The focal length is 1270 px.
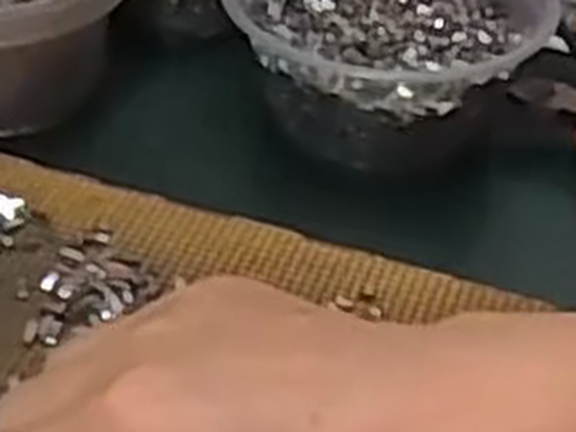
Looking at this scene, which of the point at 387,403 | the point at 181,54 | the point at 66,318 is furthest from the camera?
the point at 181,54

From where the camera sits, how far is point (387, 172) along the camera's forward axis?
1.720 feet

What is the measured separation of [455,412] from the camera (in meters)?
0.304

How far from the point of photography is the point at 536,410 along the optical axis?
30.7 centimetres

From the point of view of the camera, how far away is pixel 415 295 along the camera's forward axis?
44.8cm

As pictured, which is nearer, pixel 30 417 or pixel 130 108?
pixel 30 417

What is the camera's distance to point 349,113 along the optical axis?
1.617 feet

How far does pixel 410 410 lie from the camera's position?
30.2 cm

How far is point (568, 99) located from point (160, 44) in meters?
0.184

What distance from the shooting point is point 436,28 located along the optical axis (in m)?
0.550

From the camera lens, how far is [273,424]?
0.976ft

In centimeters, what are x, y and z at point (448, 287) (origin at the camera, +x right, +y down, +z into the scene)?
(5.7, 2.5, 45.2)

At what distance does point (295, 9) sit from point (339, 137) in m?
0.074

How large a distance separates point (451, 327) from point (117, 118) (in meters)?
0.295

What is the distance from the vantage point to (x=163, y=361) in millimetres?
307

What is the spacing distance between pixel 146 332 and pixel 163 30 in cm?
27.8

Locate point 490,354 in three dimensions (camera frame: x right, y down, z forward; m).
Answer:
(0.050, 0.034, 0.318)

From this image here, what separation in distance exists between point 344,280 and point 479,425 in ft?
0.498

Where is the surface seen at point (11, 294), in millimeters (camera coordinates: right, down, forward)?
(-94, 26, 437)

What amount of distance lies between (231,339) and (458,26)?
0.897ft

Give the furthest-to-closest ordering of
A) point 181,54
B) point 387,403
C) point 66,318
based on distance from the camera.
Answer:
point 181,54
point 66,318
point 387,403

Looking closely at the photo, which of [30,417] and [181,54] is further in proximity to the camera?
[181,54]
